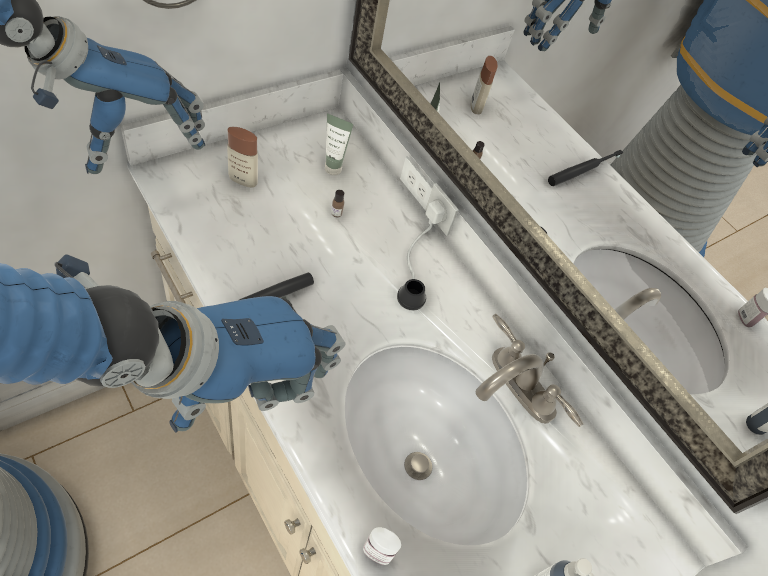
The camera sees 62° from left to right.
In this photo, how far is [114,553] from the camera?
1757 mm

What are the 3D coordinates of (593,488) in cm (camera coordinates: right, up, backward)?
(37.1, -35.5, -114.3)

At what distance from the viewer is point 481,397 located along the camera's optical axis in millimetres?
1088

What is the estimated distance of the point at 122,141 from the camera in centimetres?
135.2

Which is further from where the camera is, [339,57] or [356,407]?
[339,57]

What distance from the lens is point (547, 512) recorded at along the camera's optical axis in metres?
1.104

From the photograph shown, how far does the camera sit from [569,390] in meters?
1.235

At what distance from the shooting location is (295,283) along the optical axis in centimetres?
125.4

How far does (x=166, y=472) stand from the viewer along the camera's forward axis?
190.1 centimetres

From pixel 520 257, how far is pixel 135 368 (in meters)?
0.817

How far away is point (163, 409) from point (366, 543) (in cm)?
121.7

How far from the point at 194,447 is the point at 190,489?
0.127m

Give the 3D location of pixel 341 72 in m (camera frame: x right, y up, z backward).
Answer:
(-0.101, 0.511, -1.529)

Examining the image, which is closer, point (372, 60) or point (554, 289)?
point (554, 289)

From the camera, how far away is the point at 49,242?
1.455 metres

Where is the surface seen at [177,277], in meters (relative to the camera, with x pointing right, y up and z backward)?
(-0.483, 0.025, -1.509)

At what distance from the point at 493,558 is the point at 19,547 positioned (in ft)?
3.486

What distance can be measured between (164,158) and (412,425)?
0.790 meters

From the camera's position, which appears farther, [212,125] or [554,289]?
[212,125]

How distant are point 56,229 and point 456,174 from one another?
35.20 inches

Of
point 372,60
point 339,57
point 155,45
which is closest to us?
point 155,45

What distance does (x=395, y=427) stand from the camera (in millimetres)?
1314

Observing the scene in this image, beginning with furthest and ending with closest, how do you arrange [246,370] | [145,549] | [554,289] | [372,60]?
[145,549] → [372,60] → [554,289] → [246,370]
